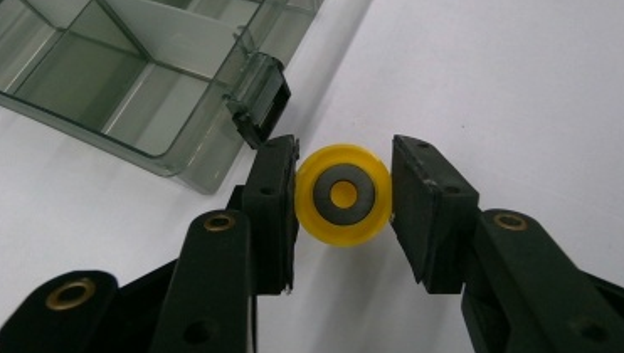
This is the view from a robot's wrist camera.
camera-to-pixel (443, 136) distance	141 mm.
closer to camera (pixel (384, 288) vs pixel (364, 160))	Pixel (364, 160).
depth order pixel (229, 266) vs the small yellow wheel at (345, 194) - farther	The small yellow wheel at (345, 194).
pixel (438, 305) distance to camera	121 mm.
